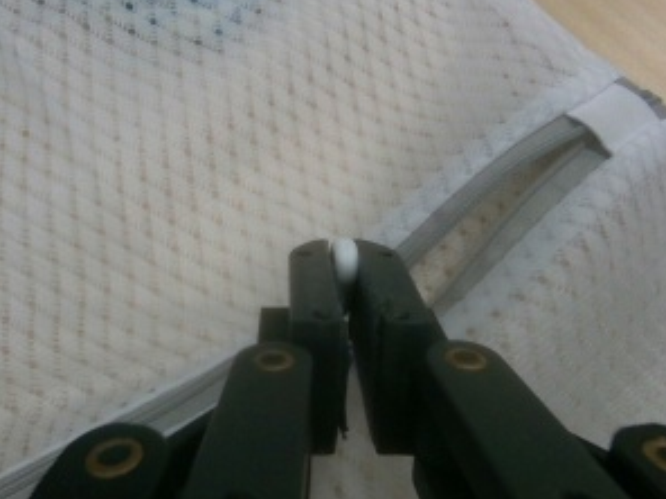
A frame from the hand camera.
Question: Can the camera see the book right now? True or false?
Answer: False

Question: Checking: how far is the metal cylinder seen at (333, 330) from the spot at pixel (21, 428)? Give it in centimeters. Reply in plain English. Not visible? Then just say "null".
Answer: null

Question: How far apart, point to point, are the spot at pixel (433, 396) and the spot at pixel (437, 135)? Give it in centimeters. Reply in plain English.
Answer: Roughly 10.0 centimetres.

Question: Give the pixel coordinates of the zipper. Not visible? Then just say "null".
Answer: (538, 205)

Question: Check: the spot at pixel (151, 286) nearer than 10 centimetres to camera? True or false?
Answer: False

